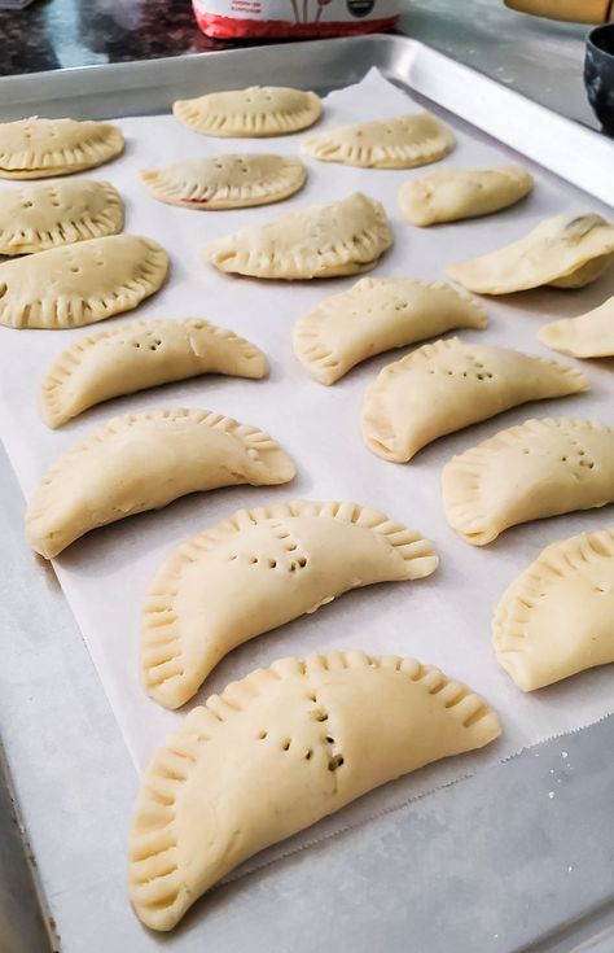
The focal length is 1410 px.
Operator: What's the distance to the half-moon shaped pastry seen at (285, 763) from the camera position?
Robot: Roughly 41.8 centimetres.
